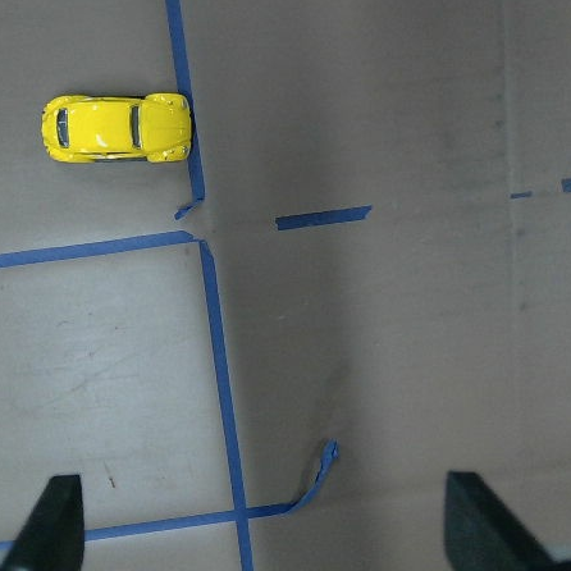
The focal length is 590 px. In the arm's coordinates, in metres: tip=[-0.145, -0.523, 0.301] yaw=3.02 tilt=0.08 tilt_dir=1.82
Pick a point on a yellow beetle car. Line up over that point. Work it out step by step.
Yellow beetle car: pixel (85, 129)
Where the gripper would land: (225, 268)
Offset right in the image ~ -0.098 m
Offset up in the image ~ 0.106 m
Image right, in the arm's axes = (cos(yaw), sin(yaw)) = (cos(3.02), sin(3.02)) = (-0.993, 0.121)
Image up, in the arm's axes = (-sin(yaw), cos(yaw)) = (-0.121, -0.993)
Move = offset right * image right + offset up * image up = -0.098 * (-0.993, 0.121) + 0.106 * (-0.121, -0.993) = (0.084, -0.117) m
Goal = tip + move = (-0.145, -0.523) + (0.084, -0.117) = (-0.061, -0.640) m
Length of the move = sqrt(0.084**2 + (-0.117)**2) = 0.144 m
Lined up already (within 0.02 m)? 0.144 >= 0.02, so no
